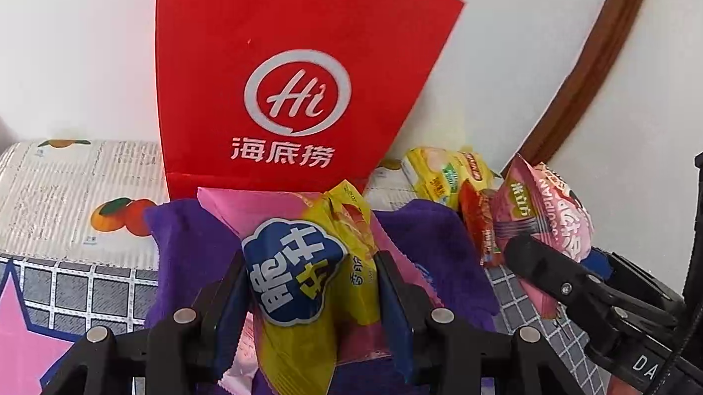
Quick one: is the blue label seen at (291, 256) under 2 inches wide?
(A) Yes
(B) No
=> A
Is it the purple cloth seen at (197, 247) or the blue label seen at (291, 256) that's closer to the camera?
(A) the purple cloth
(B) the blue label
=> B
